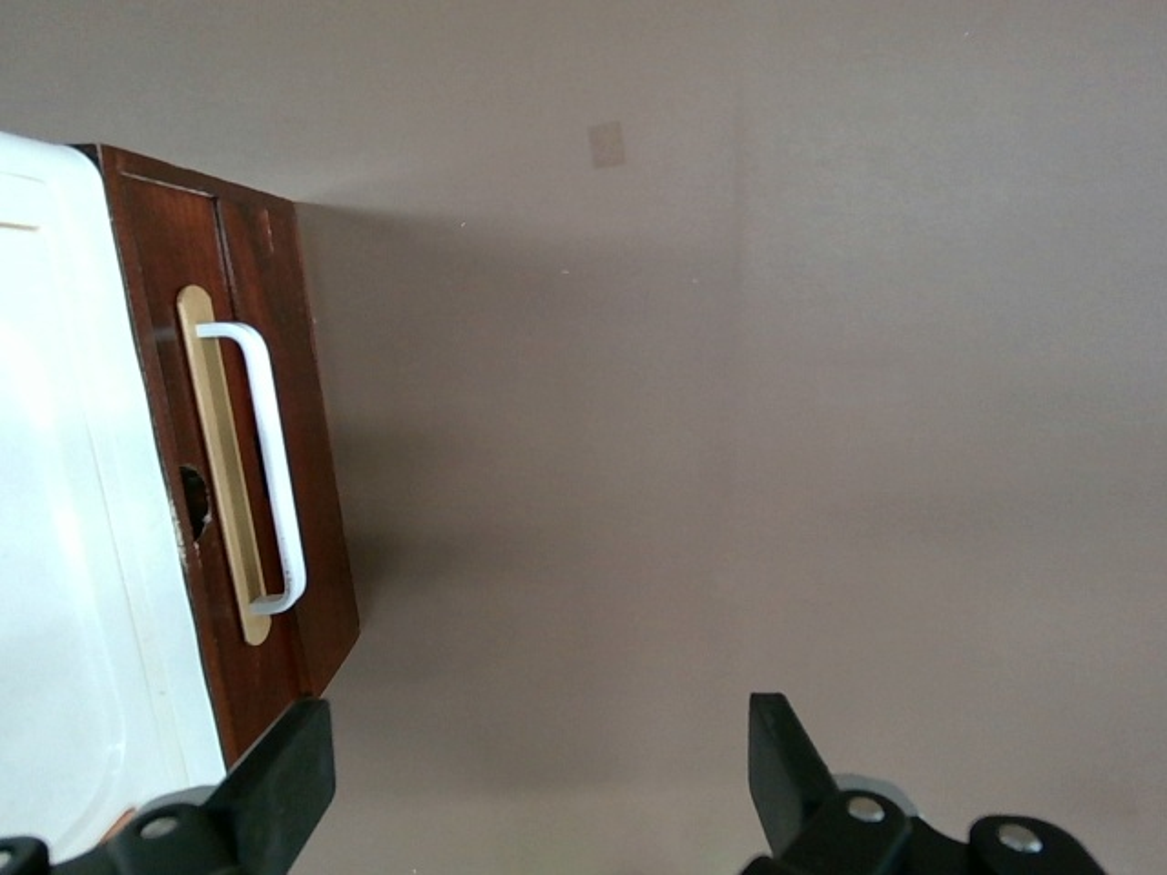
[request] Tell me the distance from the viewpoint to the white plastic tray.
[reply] 29.7 cm
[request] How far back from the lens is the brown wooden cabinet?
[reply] 36.8 cm
